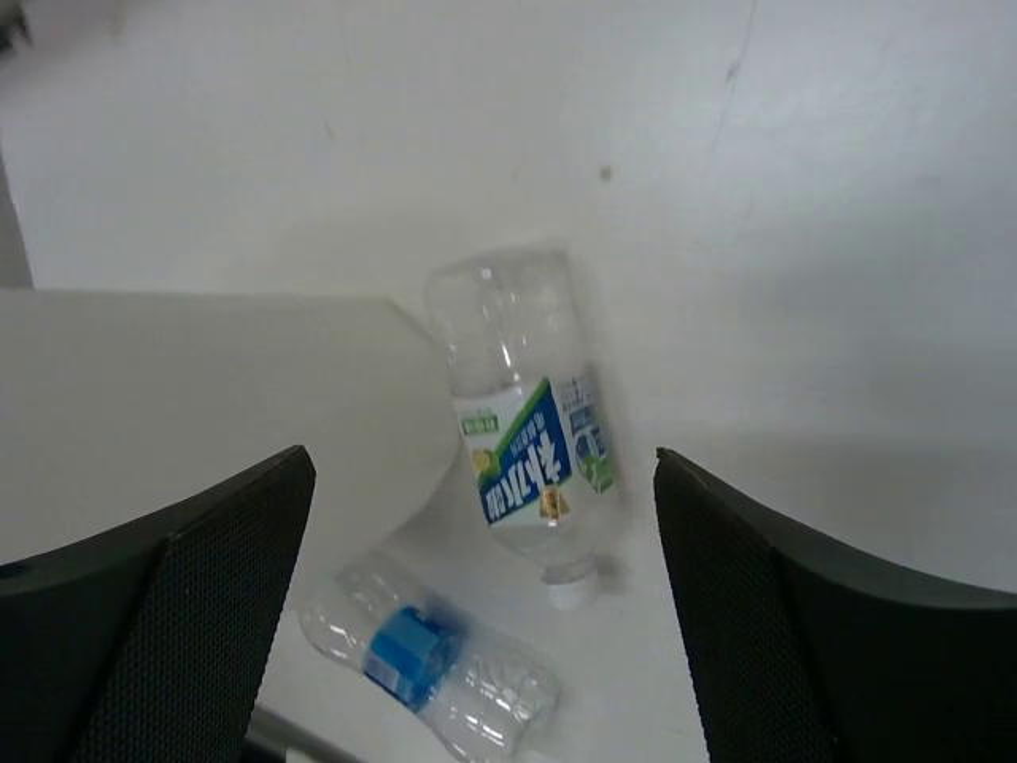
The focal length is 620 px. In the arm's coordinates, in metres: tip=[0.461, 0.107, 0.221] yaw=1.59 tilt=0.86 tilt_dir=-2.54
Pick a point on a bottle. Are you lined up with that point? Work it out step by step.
Bottle: at (456, 674)
Spot straight below the gripper: (711, 358)
Offset right in the image ≈ -0.162 m
Offset up in the image ≈ -0.244 m
Image right, in the arm's axes = (cos(yaw), sin(yaw)) = (cos(1.59), sin(1.59)) = (-0.019, 1.000)
Image up, in the arm's axes = (-sin(yaw), cos(yaw)) = (-1.000, -0.019)
Move = offset right · image right + offset up · image up = -0.162 · (-0.019, 1.000) + (-0.244) · (-1.000, -0.019) = (0.247, -0.157) m
Target = tip + move = (0.461, 0.107) + (0.247, -0.157) = (0.708, -0.050) m
Length of the move = √(0.247² + (-0.157)²) = 0.293 m
Lined up (within 0.02 m)? 0.293 ≥ 0.02, so no
